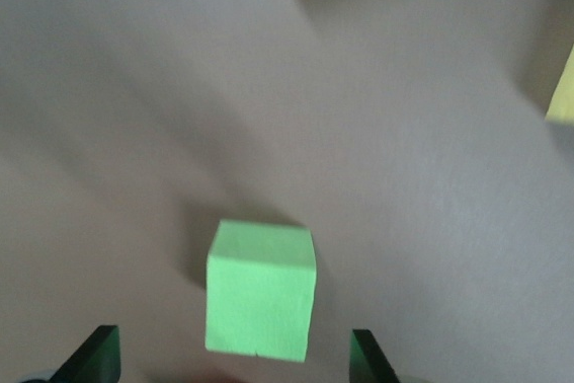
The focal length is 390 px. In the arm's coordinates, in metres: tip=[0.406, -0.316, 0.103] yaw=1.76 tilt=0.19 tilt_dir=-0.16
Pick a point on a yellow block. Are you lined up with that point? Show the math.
Yellow block: at (564, 110)
Spot straight below the gripper: (247, 290)
Gap right in the picture ≈ 0.183 m
Gap up in the picture ≈ 0.090 m
Picture right, in the arm's axes = (cos(yaw), sin(yaw)) = (cos(1.76), sin(1.76)) = (-0.188, 0.982)
Picture up, in the arm's axes = (-sin(yaw), cos(yaw)) = (-0.982, -0.188)
Move = gap right × picture right + gap up × picture up = 0.183 × (-0.188, 0.982) + 0.090 × (-0.982, -0.188) = (-0.123, 0.163) m
Target = tip + move = (0.406, -0.316) + (-0.123, 0.163) = (0.283, -0.153) m
Length of the move = √((-0.123)² + 0.163²) = 0.204 m
Lined up (within 0.02 m)? 0.204 ≥ 0.02, so no
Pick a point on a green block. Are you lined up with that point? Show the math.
Green block: at (260, 262)
Spot straight below the gripper: (247, 290)
Gap right in the picture ≈ 0.008 m
Gap up in the picture ≈ 0.015 m
Picture right, in the arm's axes = (cos(yaw), sin(yaw)) = (cos(1.76), sin(1.76)) = (-0.188, 0.982)
Picture up, in the arm's axes = (-sin(yaw), cos(yaw)) = (-0.982, -0.188)
Move = gap right × picture right + gap up × picture up = 0.008 × (-0.188, 0.982) + 0.015 × (-0.982, -0.188) = (-0.016, 0.005) m
Target = tip + move = (0.406, -0.316) + (-0.016, 0.005) = (0.390, -0.311) m
Length of the move = √((-0.016)² + 0.005²) = 0.017 m
Lined up (within 0.02 m)? 0.017 < 0.02, so yes
